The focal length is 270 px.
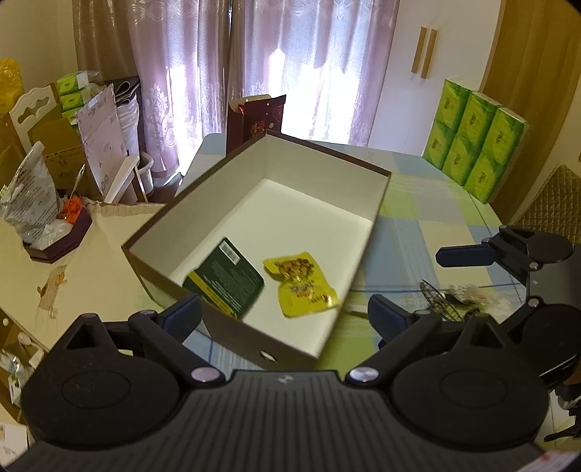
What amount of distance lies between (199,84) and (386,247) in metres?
1.357

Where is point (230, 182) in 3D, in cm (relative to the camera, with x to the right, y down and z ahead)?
(-9.4, -8.4, 45.5)

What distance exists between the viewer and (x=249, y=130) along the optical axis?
505 mm

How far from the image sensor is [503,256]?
0.539 ft

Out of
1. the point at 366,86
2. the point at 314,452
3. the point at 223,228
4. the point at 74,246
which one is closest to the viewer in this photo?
the point at 314,452

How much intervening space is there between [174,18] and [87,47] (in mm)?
637

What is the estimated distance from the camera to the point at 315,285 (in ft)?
1.287

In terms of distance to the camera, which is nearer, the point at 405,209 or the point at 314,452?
the point at 314,452

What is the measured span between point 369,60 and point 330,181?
116.3cm

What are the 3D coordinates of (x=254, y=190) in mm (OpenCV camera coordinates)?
(-62, -82, 544)

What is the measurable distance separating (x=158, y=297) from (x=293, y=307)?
0.606 feet

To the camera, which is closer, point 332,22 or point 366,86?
point 332,22

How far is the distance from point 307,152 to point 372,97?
46.64 inches

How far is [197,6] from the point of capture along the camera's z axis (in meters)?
0.964

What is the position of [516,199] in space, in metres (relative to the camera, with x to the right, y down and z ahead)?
(0.993, -0.135, 0.839)

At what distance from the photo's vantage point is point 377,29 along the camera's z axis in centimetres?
107.9

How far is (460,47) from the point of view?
0.593m

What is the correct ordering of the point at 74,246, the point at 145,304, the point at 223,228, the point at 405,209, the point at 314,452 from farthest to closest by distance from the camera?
the point at 74,246
the point at 405,209
the point at 223,228
the point at 145,304
the point at 314,452

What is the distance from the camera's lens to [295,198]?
0.539 metres

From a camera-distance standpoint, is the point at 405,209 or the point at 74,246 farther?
the point at 74,246

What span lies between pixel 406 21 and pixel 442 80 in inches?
19.72

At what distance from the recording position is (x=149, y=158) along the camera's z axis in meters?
1.516

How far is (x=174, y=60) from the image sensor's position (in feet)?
3.881
